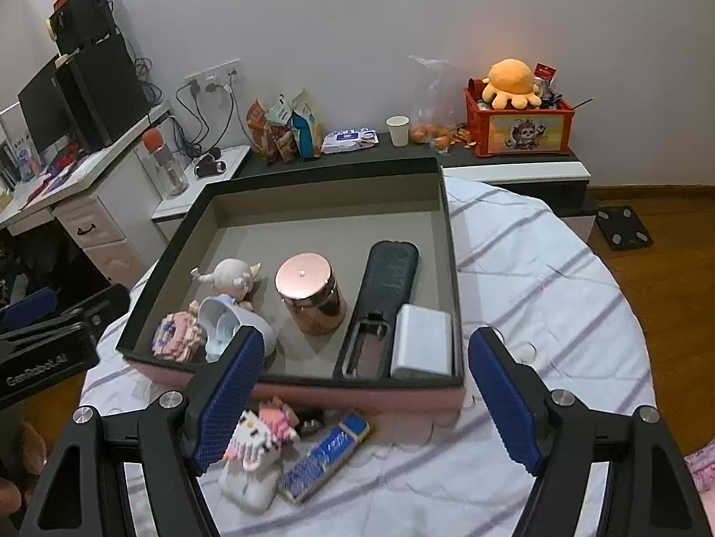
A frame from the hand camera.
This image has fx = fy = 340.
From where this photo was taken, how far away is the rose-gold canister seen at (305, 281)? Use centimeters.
approx. 23.2cm
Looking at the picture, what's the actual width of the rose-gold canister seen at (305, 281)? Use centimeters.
approx. 4.0cm
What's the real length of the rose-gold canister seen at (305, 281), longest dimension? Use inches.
approx. 2.5in
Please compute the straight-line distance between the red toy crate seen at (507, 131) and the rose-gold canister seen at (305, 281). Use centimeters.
approx. 85.2cm
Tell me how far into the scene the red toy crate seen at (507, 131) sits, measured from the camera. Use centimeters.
approx. 86.1cm
